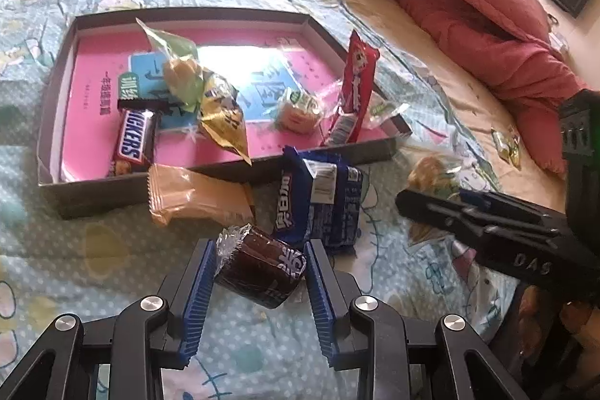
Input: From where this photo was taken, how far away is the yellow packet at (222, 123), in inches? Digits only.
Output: 6.8
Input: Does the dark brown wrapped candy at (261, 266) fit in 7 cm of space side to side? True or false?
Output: True
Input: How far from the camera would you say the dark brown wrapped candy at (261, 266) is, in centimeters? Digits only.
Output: 10.4
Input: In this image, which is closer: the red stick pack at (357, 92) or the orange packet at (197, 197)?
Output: orange packet
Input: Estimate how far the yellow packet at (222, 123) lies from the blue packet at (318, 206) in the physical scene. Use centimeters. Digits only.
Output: 7.7
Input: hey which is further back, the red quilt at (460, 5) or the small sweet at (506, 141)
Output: red quilt
